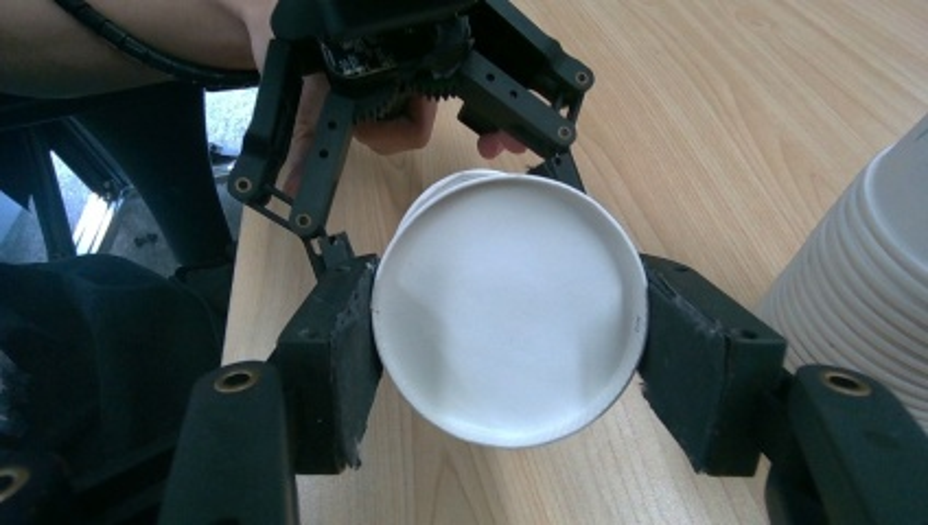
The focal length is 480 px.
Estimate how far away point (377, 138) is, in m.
0.212
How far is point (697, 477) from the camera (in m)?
0.181
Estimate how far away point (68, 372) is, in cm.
26.3
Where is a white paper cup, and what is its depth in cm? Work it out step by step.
Location: (511, 300)
Edge pixels: (373, 309), (644, 309)
Size in the image = 644 − 373 = 271 px
True size ≈ 5.2 cm
Distance = focal length × true size / size in the image = 480 × 5.2 / 271 = 9.2 cm
